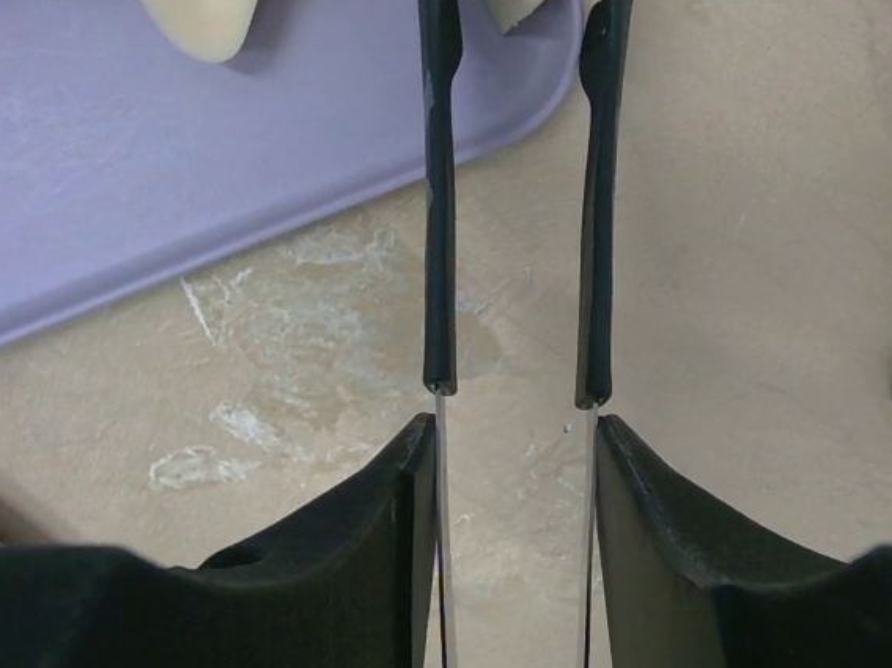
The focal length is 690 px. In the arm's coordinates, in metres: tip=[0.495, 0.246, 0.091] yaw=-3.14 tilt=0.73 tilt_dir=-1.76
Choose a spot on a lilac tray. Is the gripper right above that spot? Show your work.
Lilac tray: at (74, 161)
Going straight down, the gripper lands at: (480, 363)
Gap right in the image ≈ -0.111 m
Gap up in the image ≈ 0.061 m
Image right, in the arm's axes = (cos(yaw), sin(yaw)) = (cos(-3.14), sin(-3.14)) = (-1.000, -0.002)
Image up, in the arm's axes = (-sin(yaw), cos(yaw)) = (0.002, -1.000)
Move = gap right × image right + gap up × image up = -0.111 × (-1.000, -0.002) + 0.061 × (0.002, -1.000) = (0.111, -0.061) m
New position = tip + move = (0.495, 0.246) + (0.111, -0.061) = (0.606, 0.185) m
Distance to move = √(0.111² + (-0.061)²) = 0.127 m
Lined up (within 0.02 m)? 0.127 ≥ 0.02, so no
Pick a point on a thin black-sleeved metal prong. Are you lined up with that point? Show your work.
Thin black-sleeved metal prong: at (441, 381)
Going straight down, the gripper lands at: (480, 363)
Gap right in the image ≈ -0.017 m
Gap up in the image ≈ 0.014 m (measured in the arm's xy plane; from this camera angle, the point appears below the landing spot)
Image right, in the arm's axes = (cos(yaw), sin(yaw)) = (cos(-3.14), sin(-3.14)) = (-1.000, -0.002)
Image up, in the arm's axes = (-sin(yaw), cos(yaw)) = (0.002, -1.000)
Move = gap right × image right + gap up × image up = -0.017 × (-1.000, -0.002) + 0.014 × (0.002, -1.000) = (0.017, -0.014) m
New position = tip + move = (0.495, 0.246) + (0.017, -0.014) = (0.512, 0.232) m
Distance to move = √(0.017² + (-0.014)²) = 0.022 m
Lined up (within 0.02 m)? 0.022 ≥ 0.02, so no
